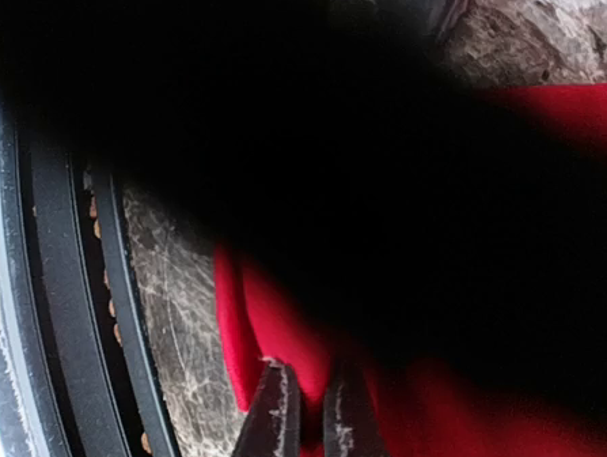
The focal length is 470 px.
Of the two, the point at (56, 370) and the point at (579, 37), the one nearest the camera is the point at (579, 37).
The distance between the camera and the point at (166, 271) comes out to 11.9cm.
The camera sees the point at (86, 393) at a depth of 12.9cm.
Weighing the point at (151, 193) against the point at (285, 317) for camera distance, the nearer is the point at (285, 317).
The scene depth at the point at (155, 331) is 12.0cm.
